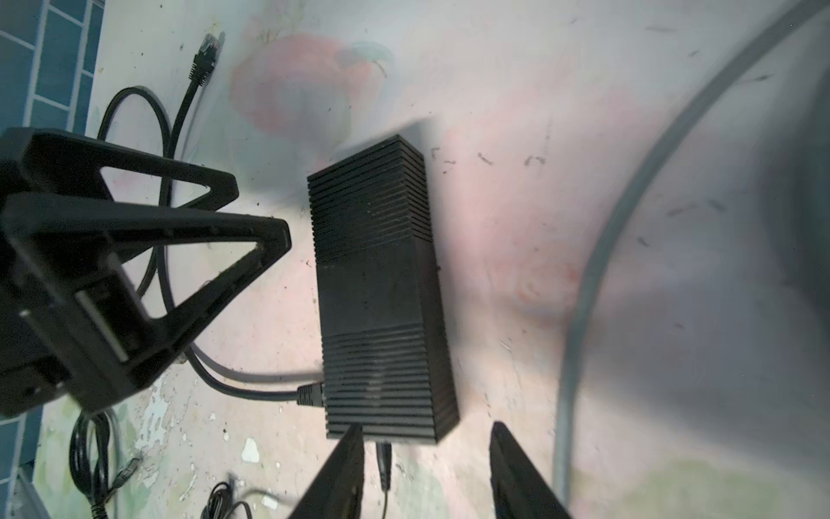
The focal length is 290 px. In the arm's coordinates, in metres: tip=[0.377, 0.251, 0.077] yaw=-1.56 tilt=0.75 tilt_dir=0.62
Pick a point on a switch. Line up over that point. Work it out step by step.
Switch: pixel (377, 288)
Where the gripper would land: (476, 392)
Offset right in the picture ≈ -0.041 m
Offset up in the picture ≈ 0.049 m
Picture right, in the arm's axes = (cos(yaw), sin(yaw)) = (cos(-1.56), sin(-1.56)) = (0.011, -1.000)
Picture up, in the arm's axes = (-sin(yaw), cos(yaw)) = (1.000, 0.011)
Move = offset right × picture right + offset up × picture up = -0.041 × (0.011, -1.000) + 0.049 × (1.000, 0.011) = (0.049, 0.042) m
Target = tip + move = (0.377, 0.251) + (0.049, 0.042) = (0.426, 0.293) m
Distance to move = √(0.049² + 0.042²) = 0.065 m
Already lined up (within 0.02 m)? 0.065 ≥ 0.02, so no
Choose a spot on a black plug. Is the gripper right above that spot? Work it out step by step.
Black plug: pixel (310, 395)
Where the gripper would land: (476, 392)
Offset right in the picture ≈ -0.097 m
Offset up in the picture ≈ -0.008 m
Picture right, in the arm's axes = (cos(yaw), sin(yaw)) = (cos(-1.56), sin(-1.56)) = (0.011, -1.000)
Picture up, in the arm's axes = (-sin(yaw), cos(yaw)) = (1.000, 0.011)
Move = offset right × picture right + offset up × picture up = -0.097 × (0.011, -1.000) + (-0.008) × (1.000, 0.011) = (-0.009, 0.097) m
Target = tip + move = (0.377, 0.251) + (-0.009, 0.097) = (0.368, 0.348) m
Distance to move = √((-0.009)² + 0.097²) = 0.097 m
Lined up (within 0.02 m)? 0.097 ≥ 0.02, so no
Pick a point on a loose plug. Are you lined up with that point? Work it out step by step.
Loose plug: pixel (205, 49)
Where the gripper would land: (476, 392)
Offset right in the picture ≈ -0.247 m
Offset up in the picture ≈ 0.271 m
Picture right, in the arm's axes = (cos(yaw), sin(yaw)) = (cos(-1.56), sin(-1.56)) = (0.011, -1.000)
Picture up, in the arm's axes = (-sin(yaw), cos(yaw)) = (1.000, 0.011)
Move = offset right × picture right + offset up × picture up = -0.247 × (0.011, -1.000) + 0.271 × (1.000, 0.011) = (0.268, 0.250) m
Target = tip + move = (0.377, 0.251) + (0.268, 0.250) = (0.645, 0.501) m
Distance to move = √(0.268² + 0.250²) = 0.367 m
Lined up (within 0.02 m)? 0.367 ≥ 0.02, so no
